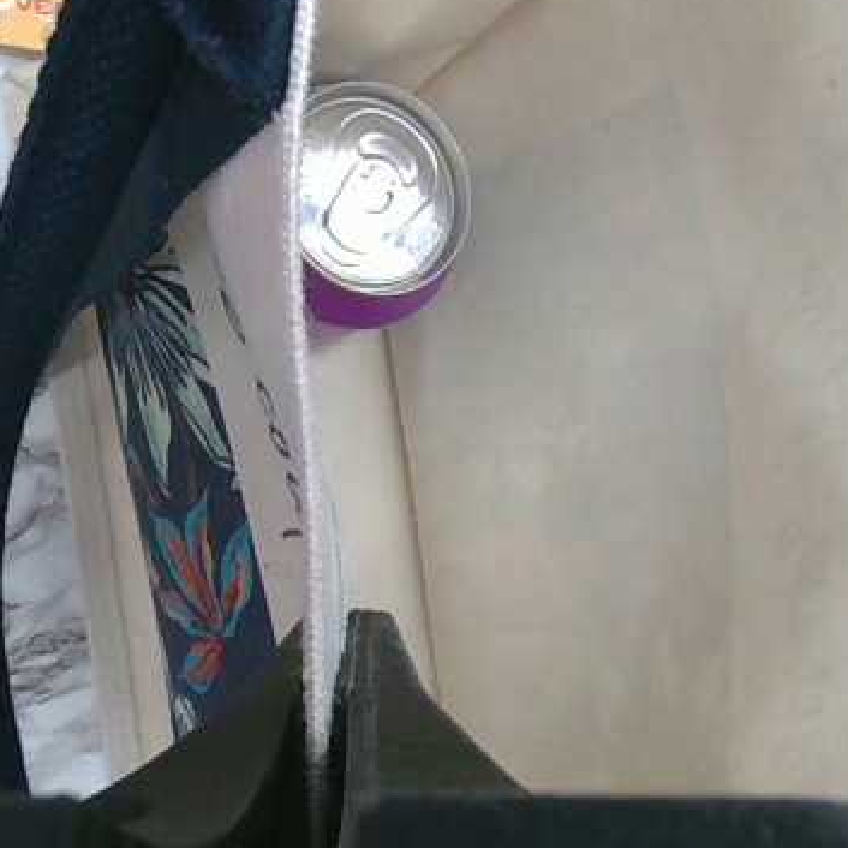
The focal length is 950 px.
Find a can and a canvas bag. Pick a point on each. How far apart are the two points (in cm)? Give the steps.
Can: pixel (383, 166), depth ~ 24.1 cm
Canvas bag: pixel (719, 392), depth ~ 26.0 cm
Offset across the image ~ 10.8 cm
Depth offset = 26.0 - 24.1 = 1.9 cm
Straight-line distance = sqrt(offset across the image**2 + depth offset**2) = sqrt(10.8**2 + 1.9**2) = 11.0 cm
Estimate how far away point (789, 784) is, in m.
0.258
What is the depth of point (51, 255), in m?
0.119
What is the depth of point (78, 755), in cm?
32.3
